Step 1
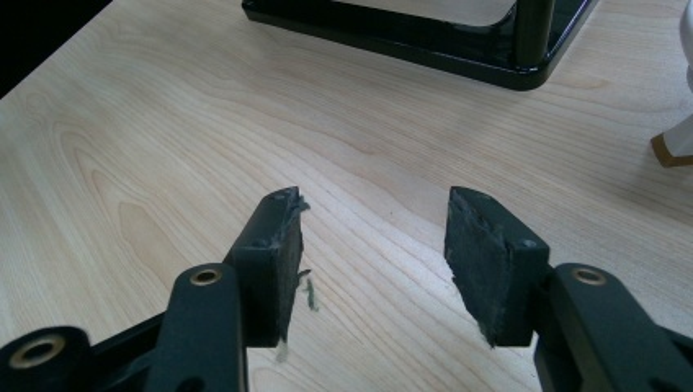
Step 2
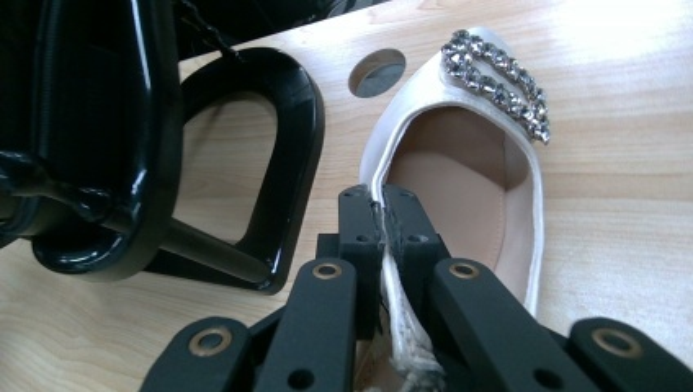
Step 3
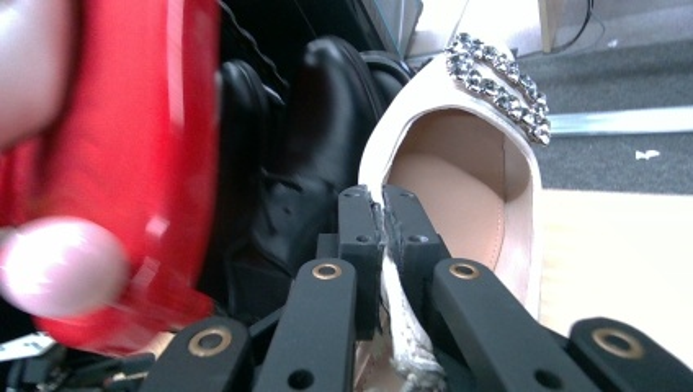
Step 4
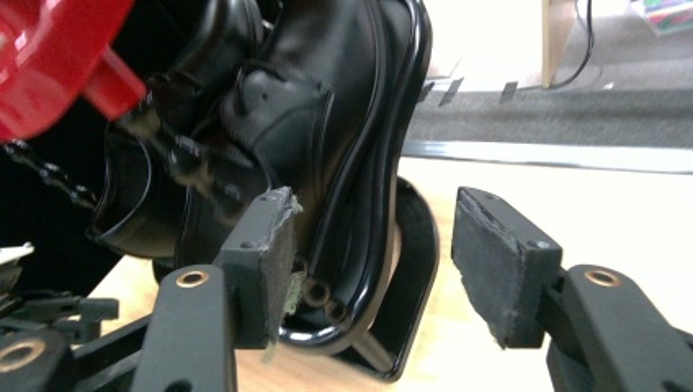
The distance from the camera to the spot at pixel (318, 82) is 24.1 centimetres.
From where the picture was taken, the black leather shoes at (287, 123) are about 22.4 centimetres away.
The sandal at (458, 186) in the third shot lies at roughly 17.7 centimetres from the camera.
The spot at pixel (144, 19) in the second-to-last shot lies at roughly 14.1 centimetres from the camera.
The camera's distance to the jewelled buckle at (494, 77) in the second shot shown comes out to 14.4 centimetres.
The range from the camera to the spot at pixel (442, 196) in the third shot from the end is 17.4 centimetres.
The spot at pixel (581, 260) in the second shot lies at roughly 16.1 centimetres from the camera.
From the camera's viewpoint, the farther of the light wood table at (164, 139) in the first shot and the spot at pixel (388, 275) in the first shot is the light wood table at (164, 139) in the first shot.
